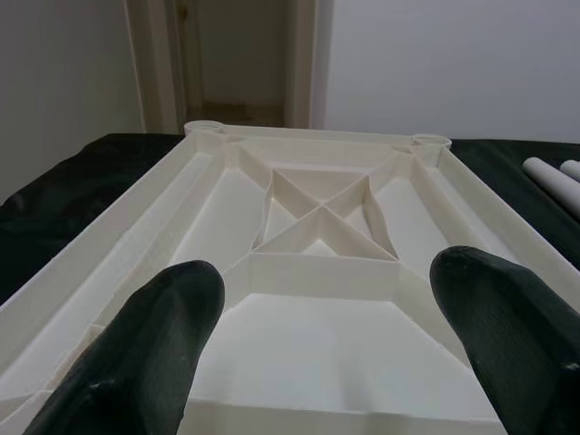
(1) Compare the depth of pixel x=382, y=164 and pixel x=219, y=299. Which is farther?
Solution: Pixel x=382, y=164
(2) So how far away from us is pixel x=106, y=248 in this picture?
Solution: Approx. 0.258 m
(3) In the actual world, pixel x=368, y=118 is how far from pixel x=382, y=164?
Solution: Approx. 0.224 m
(4) What depth would a depth sensor at the camera report for pixel x=368, y=118?
Solution: Approx. 0.621 m
